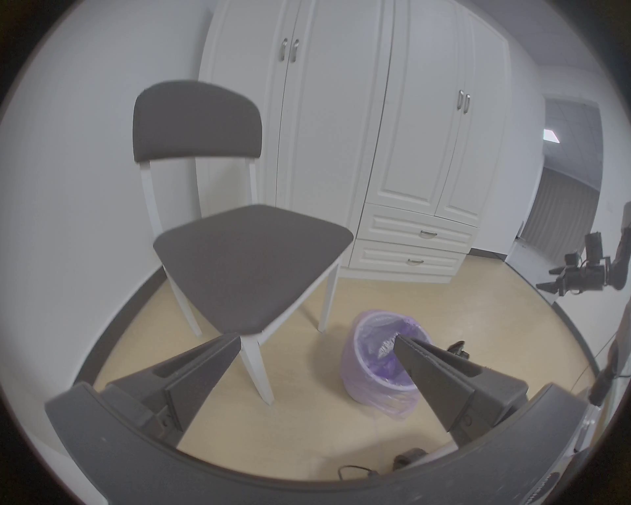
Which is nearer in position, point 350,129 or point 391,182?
point 350,129

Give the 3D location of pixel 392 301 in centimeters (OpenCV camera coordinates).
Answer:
(41.2, 25.8, 84.7)

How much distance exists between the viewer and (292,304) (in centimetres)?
23.3

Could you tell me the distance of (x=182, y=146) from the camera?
0.978ft

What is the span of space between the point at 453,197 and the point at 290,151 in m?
0.837

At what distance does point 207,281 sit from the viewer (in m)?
0.219

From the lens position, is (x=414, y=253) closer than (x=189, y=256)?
No

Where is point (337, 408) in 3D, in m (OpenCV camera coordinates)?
(0.068, 0.475, 0.406)

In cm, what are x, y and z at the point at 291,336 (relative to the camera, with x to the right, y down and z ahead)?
(-9.2, 32.6, 61.9)

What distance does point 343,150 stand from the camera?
24.76 inches

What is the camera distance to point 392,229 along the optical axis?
81.2 centimetres

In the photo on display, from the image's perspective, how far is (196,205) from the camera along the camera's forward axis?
940 millimetres

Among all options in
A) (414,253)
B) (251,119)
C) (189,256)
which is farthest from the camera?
(414,253)

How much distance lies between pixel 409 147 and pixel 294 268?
735mm

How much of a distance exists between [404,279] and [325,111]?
0.999m

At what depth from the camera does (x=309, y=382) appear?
1.557 feet

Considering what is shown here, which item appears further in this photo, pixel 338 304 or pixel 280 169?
pixel 338 304

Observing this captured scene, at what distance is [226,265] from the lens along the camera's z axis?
0.255m

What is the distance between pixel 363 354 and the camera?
1.204ft

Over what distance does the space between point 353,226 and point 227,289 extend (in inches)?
27.28

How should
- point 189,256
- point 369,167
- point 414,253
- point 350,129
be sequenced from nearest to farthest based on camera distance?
1. point 189,256
2. point 350,129
3. point 369,167
4. point 414,253

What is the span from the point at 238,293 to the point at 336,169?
64.3 centimetres

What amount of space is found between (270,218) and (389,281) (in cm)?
84.5
